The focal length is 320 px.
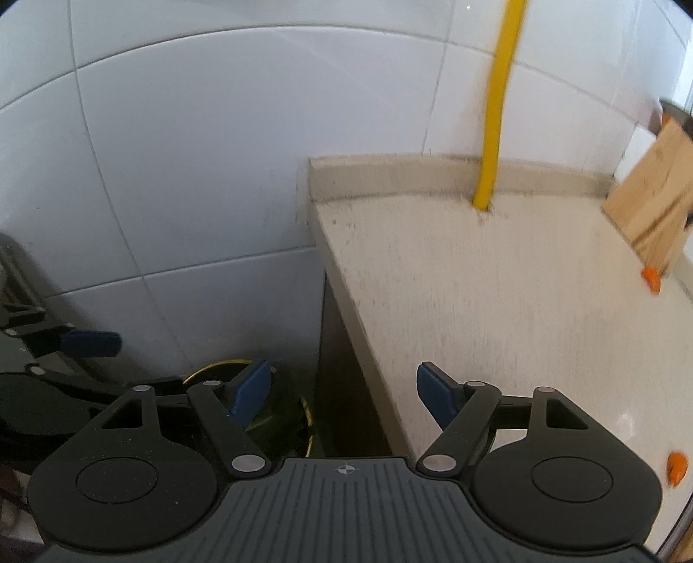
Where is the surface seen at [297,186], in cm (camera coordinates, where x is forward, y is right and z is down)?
(31.4, -4.9, -10.8)

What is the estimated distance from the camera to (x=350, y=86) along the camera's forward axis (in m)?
0.245

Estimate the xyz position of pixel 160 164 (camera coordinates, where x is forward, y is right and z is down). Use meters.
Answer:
(0.245, -0.170, -0.118)

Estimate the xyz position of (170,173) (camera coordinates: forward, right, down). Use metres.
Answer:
(0.256, -0.164, -0.112)

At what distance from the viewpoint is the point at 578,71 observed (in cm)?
25.8

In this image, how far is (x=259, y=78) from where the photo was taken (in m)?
0.217

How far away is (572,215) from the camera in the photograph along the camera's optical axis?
37.4 centimetres

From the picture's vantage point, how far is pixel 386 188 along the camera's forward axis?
325 mm

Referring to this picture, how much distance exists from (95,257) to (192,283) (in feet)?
0.427

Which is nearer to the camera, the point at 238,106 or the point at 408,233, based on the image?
the point at 238,106

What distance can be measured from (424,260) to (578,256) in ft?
0.701

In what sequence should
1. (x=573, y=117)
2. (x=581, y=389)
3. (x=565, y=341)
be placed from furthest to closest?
(x=573, y=117)
(x=565, y=341)
(x=581, y=389)

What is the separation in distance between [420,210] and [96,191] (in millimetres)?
332

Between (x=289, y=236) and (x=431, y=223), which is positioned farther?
(x=289, y=236)

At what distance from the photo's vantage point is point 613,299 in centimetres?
27.2

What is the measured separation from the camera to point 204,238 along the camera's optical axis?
1.068ft

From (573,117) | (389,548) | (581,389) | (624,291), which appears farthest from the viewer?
(573,117)

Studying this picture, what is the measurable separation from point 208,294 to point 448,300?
294mm

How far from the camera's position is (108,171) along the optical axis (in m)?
0.226

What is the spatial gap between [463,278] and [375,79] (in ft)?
0.639

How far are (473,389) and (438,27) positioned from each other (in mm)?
299

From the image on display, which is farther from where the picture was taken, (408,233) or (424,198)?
(424,198)

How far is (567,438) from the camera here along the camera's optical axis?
0.057 metres
